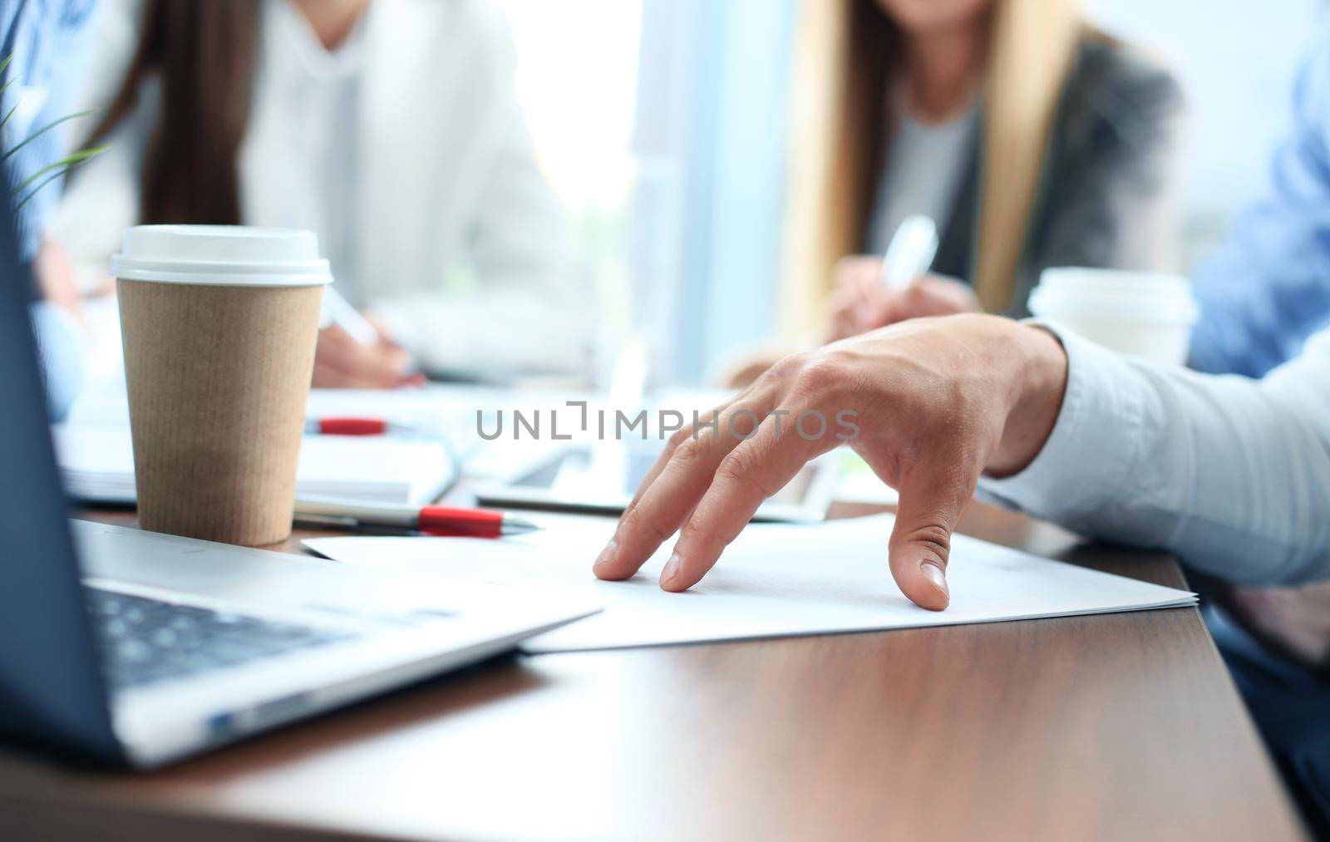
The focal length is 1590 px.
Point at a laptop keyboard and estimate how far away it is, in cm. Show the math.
Location: (186, 638)
Edges: (101, 636), (352, 636)
Size in pixels = 352 - 101 = 251 px
Actual size ≈ 7.5 cm
Distance from the camera = focal length · actual size / size in pixels = 1590 · 7.5 / 251 = 47.5 cm
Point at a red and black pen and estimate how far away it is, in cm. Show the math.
Location: (412, 518)
Edges: (296, 507), (538, 529)
Size in pixels = √((538 - 296)² + (529 - 507)²) = 243 px
Actual size ≈ 10.6 cm
Distance from the camera = focal length · actual size / size in pixels = 1590 · 10.6 / 243 = 69.4 cm
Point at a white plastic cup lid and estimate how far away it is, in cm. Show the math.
Location: (219, 254)
Edges: (116, 254), (326, 263)
Size in pixels = √((326 - 116)² + (263 - 254)²) = 210 px
Actual size ≈ 7.9 cm
Distance from the camera = focal length · actual size / size in pixels = 1590 · 7.9 / 210 = 59.8 cm
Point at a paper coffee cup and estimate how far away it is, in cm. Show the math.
Location: (217, 374)
Edges: (217, 539), (219, 228)
Size in pixels = √((219 - 217)² + (539 - 228)²) = 311 px
Actual size ≈ 12.1 cm
Distance from the camera = focal length · actual size / size in pixels = 1590 · 12.1 / 311 = 61.9 cm
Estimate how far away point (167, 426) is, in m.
0.62
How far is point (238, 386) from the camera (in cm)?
61.8
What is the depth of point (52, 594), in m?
0.41
